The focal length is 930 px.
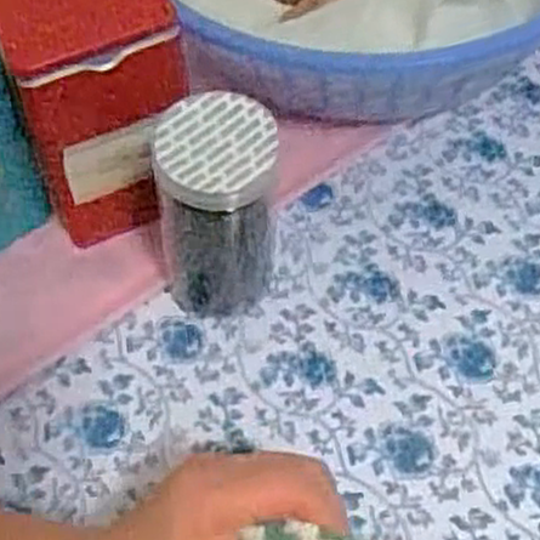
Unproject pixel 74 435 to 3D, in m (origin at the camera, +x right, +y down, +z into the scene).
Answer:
(-0.097, 0.080, 0.468)

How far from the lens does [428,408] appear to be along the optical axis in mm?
469

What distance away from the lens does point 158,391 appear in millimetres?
480

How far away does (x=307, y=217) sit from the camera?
53.6 centimetres

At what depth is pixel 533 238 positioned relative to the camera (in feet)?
1.719

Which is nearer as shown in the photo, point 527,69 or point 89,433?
point 89,433

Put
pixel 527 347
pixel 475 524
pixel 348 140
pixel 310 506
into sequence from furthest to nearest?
pixel 348 140 → pixel 527 347 → pixel 475 524 → pixel 310 506

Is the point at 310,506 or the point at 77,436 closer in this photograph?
the point at 310,506

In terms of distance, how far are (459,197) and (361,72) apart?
0.113 meters

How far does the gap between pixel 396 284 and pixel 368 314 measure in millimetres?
25

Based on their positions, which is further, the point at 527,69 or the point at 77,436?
the point at 527,69

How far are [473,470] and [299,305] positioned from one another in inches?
4.83

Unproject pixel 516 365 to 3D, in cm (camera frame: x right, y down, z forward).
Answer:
(12.4, 4.7, 48.1)

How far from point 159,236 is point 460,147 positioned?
190 millimetres

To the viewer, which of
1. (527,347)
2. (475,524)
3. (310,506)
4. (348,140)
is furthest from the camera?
(348,140)

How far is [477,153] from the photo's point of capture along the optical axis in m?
0.562

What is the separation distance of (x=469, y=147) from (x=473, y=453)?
7.68 inches

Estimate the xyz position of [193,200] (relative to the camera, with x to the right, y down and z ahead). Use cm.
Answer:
(-3.4, -3.1, 40.9)

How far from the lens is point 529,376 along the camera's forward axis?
0.477 m

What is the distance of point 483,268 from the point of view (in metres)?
0.516

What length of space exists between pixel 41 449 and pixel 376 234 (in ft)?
0.699

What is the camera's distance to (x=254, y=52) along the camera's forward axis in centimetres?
47.1

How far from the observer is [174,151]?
1.327 feet
